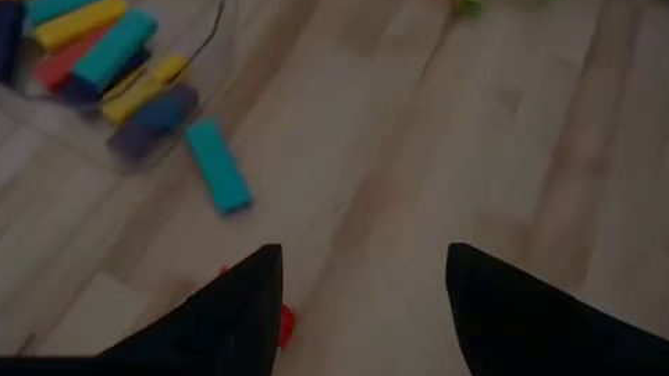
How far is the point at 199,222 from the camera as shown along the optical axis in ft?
1.07

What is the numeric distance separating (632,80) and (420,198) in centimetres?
26.7

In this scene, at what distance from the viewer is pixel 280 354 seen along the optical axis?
297mm

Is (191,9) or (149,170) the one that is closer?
(149,170)

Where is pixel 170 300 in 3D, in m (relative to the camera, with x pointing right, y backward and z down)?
(-0.111, -0.301, 0.076)

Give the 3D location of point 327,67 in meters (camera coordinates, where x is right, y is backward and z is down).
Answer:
(-0.006, -0.401, -0.107)

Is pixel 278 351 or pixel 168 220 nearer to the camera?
pixel 278 351

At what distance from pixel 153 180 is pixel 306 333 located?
0.523 ft

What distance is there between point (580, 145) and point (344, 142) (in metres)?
0.21

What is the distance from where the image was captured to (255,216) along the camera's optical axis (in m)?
0.33

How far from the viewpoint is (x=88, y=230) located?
1.027 feet

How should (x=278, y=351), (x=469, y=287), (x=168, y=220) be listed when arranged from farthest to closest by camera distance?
(x=168, y=220)
(x=278, y=351)
(x=469, y=287)

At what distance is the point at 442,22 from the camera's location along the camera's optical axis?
0.44m

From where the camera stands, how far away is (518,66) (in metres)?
0.43

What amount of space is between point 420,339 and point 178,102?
0.823ft

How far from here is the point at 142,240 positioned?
0.32m

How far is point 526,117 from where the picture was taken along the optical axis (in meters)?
0.41
